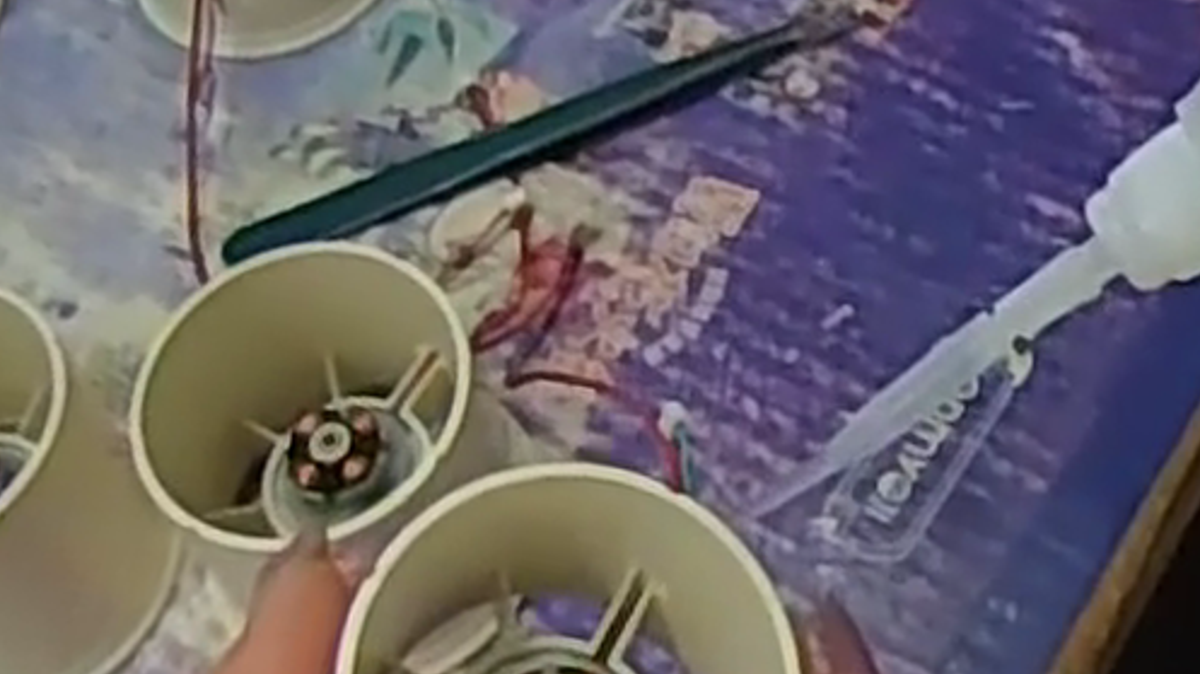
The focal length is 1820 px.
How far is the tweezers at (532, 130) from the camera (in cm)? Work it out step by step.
Opposite edges: (220, 261), (844, 18)
Actual size parallel to the image plane: about 13.0 cm
Size in pixels = sqrt((844 - 220)^2 + (261 - 18)^2) = 670 px
Depth = focal length * actual size / size in pixels = 1820 * 13.0 / 670 = 35.3 cm
